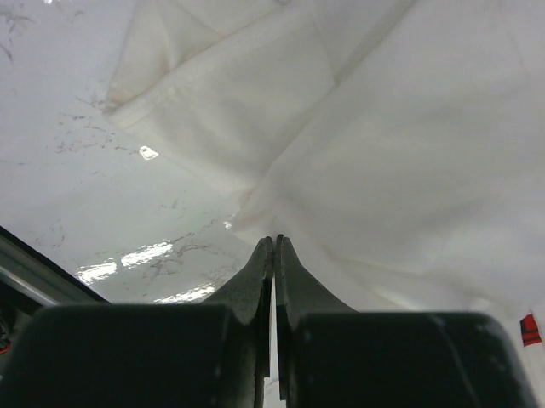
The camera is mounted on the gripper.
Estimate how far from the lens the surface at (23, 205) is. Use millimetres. 182
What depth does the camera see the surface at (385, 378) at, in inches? 1.2
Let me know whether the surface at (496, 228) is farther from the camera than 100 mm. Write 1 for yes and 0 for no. 1
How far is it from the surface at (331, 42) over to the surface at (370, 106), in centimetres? 3.3
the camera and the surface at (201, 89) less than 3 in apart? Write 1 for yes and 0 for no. 0
